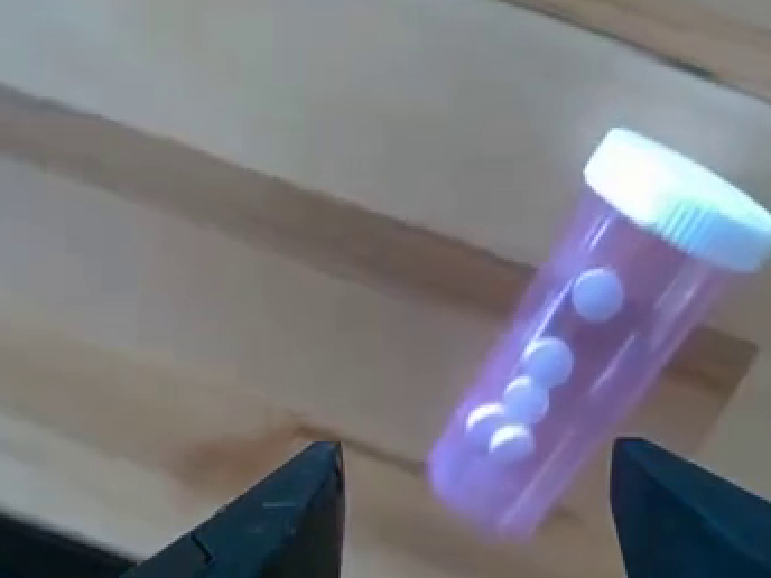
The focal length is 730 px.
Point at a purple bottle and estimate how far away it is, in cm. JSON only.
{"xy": [597, 341], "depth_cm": 11.8}
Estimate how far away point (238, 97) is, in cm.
11.6
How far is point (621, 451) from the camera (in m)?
0.103
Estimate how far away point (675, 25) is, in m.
0.102
